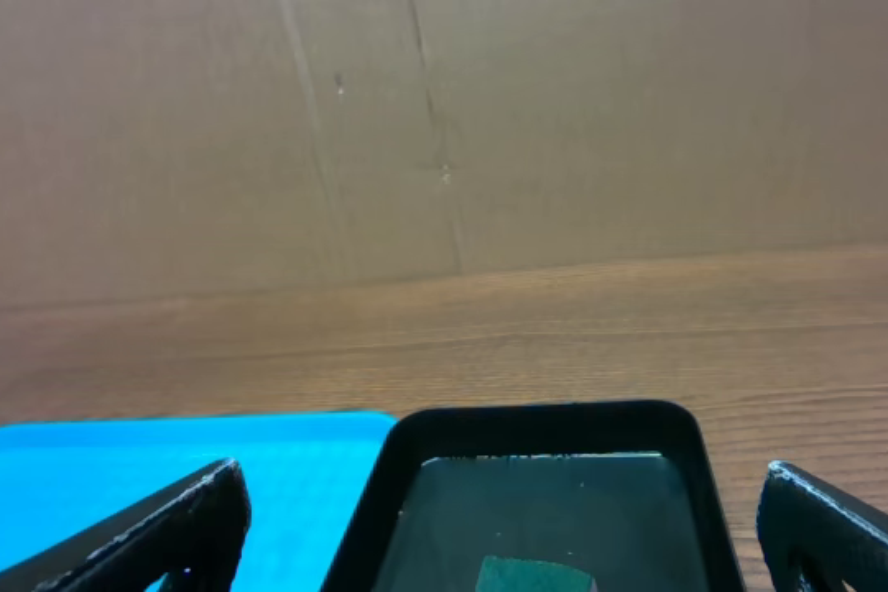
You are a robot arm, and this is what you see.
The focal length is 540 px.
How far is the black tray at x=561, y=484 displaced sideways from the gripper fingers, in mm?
37 millimetres to the right.
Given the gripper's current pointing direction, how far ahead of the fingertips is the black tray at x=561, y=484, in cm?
~17.9 centimetres.
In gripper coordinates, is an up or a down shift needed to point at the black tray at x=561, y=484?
Down.
